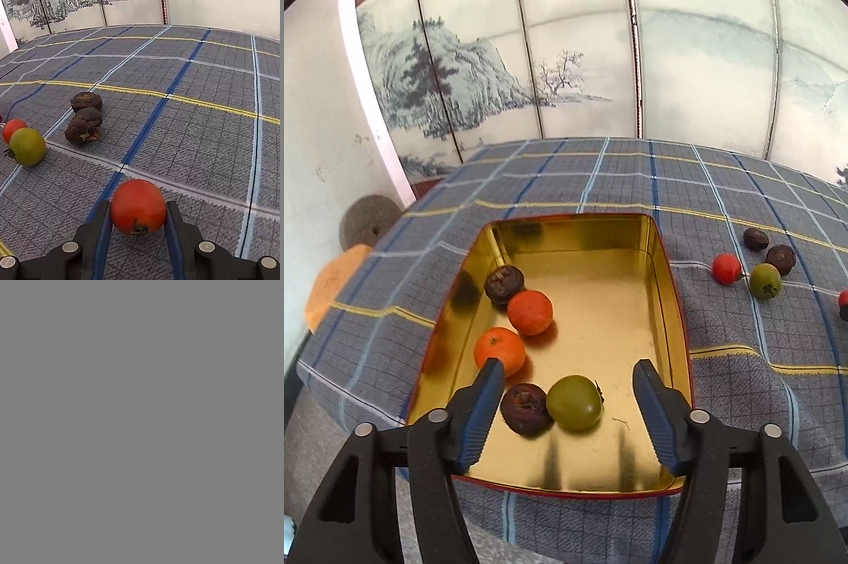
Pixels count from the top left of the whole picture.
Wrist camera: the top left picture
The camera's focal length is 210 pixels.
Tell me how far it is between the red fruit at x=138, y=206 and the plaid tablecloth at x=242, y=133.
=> about 5.1 inches
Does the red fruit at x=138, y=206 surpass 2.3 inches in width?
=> no
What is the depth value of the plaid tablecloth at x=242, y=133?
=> about 7.0 inches
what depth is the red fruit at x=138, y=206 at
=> about 4.1 inches
